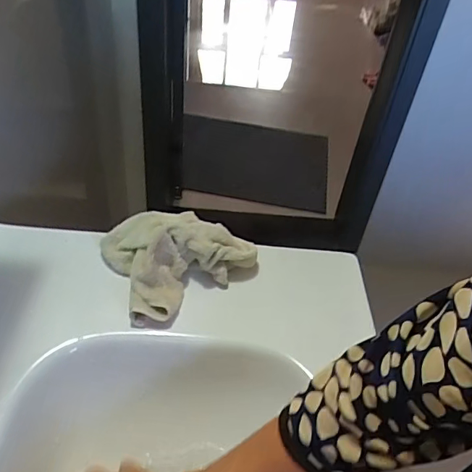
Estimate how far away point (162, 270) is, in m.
0.505
